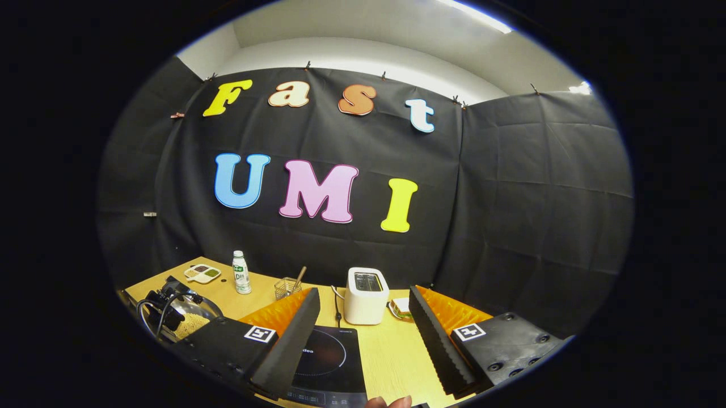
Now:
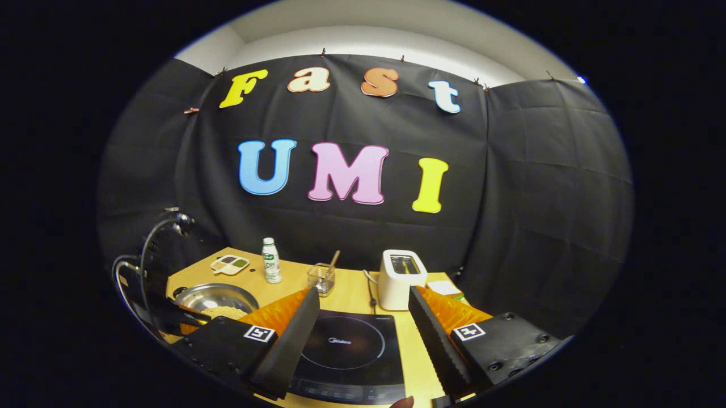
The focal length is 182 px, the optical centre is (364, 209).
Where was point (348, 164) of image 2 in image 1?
[319, 183]
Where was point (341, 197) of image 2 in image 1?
[311, 215]
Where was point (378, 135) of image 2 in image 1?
[349, 154]
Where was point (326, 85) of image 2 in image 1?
[305, 100]
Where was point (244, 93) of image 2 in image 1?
[227, 103]
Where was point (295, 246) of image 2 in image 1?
[263, 260]
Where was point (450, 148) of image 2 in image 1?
[421, 168]
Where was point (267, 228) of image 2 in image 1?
[238, 241]
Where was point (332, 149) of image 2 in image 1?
[304, 167]
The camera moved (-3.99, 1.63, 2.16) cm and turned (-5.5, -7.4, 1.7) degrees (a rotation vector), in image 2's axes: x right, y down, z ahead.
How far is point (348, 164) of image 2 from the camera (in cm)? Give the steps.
In image 1: (319, 183)
Lens distortion: small
Without the rotation = (319, 183) rotated by (5.5, 7.4, -1.7) degrees = (342, 167)
Parallax in x = 342 - 348 = -6 px, too small to triangulate
Depth: about 86.9 cm
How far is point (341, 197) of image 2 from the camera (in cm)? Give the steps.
In image 1: (311, 215)
Lens distortion: small
Without the rotation = (311, 215) rotated by (5.5, 7.4, -1.7) degrees = (336, 199)
Parallax in x = 336 - 341 = -5 px, too small to triangulate
Depth: about 89.1 cm
